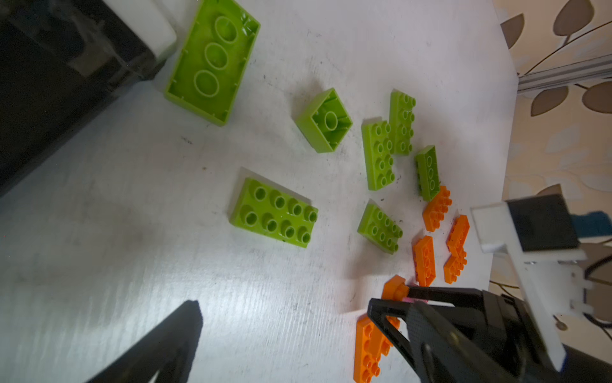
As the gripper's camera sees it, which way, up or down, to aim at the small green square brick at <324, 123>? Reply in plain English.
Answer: Per the wrist feed, pointing the jaws at the small green square brick at <324, 123> needs a move up.
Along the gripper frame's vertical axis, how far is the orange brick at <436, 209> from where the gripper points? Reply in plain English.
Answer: The gripper's vertical error to the orange brick at <436, 209>, expressed in its own frame, is 72 mm down.
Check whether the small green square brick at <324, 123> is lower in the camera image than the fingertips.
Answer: No.
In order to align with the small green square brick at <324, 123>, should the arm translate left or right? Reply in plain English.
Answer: To center on the small green square brick at <324, 123>, the arm must translate right.
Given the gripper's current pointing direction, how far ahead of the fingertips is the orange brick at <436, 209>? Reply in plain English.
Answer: The forward offset of the orange brick at <436, 209> from the gripper's fingertips along the gripper's pointing direction is 198 mm.
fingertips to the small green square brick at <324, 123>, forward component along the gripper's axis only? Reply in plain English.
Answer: Projected onto the approach axis, the distance from the fingertips to the small green square brick at <324, 123> comes to 97 mm.
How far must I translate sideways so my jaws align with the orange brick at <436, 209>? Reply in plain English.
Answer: The lateral offset of the orange brick at <436, 209> from the gripper fingertips is 190 mm to the right.
